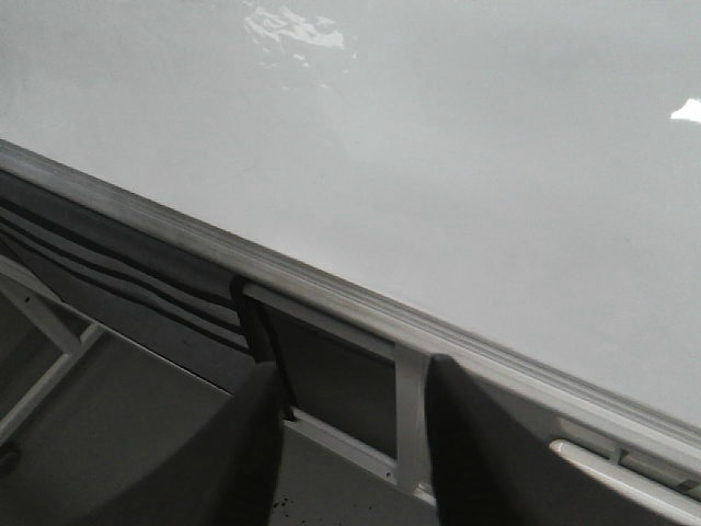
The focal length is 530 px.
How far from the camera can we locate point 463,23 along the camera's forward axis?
0.213 metres

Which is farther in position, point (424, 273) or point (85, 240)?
point (85, 240)

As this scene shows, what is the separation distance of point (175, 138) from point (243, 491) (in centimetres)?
25.3

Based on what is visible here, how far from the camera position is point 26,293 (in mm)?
967

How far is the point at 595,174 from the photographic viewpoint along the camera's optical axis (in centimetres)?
20.8

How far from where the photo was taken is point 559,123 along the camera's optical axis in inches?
8.20

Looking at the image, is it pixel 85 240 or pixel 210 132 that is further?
pixel 85 240

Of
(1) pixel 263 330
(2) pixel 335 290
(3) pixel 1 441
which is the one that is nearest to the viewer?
(2) pixel 335 290

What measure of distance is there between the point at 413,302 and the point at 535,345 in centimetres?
5.8

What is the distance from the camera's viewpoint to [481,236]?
0.772 feet

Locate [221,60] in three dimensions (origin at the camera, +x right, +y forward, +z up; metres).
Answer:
(-0.067, 0.272, 0.096)

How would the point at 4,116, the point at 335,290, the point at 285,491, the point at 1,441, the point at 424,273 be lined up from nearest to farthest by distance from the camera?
the point at 424,273, the point at 335,290, the point at 4,116, the point at 285,491, the point at 1,441

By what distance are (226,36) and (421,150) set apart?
11.5 centimetres

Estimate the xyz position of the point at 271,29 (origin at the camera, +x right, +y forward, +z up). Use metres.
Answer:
(-0.040, 0.254, 0.105)

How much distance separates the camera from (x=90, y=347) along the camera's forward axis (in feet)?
3.939

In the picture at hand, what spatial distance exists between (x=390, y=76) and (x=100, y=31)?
178 millimetres

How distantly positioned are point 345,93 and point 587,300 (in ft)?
0.455

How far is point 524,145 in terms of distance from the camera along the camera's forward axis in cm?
21.6

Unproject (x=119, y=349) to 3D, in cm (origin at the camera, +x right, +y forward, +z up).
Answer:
(-53.3, 122.4, -22.1)

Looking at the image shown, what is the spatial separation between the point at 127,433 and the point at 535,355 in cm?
108.6

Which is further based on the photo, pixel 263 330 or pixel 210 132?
pixel 263 330

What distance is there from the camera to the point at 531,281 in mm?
231

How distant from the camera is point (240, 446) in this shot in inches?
3.14
